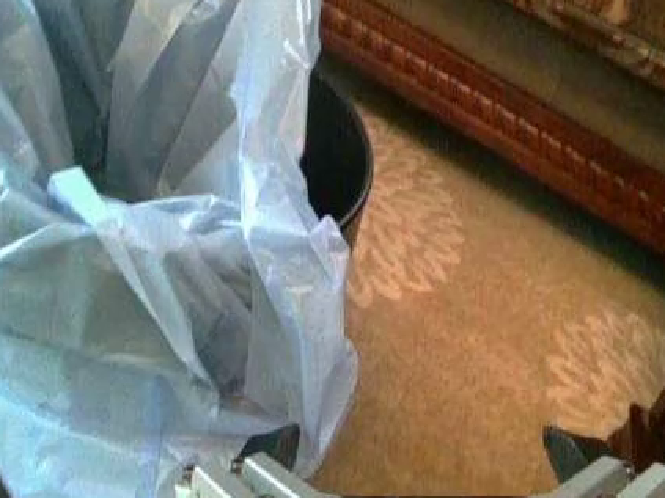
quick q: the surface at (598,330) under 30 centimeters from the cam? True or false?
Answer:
false
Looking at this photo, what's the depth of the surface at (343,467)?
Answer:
47.2 centimeters
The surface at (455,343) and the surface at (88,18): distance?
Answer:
46.5 centimeters
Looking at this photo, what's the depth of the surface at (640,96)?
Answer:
70.9 centimeters
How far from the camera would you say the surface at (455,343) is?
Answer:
62.2 centimeters
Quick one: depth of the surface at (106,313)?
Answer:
19.1 centimeters
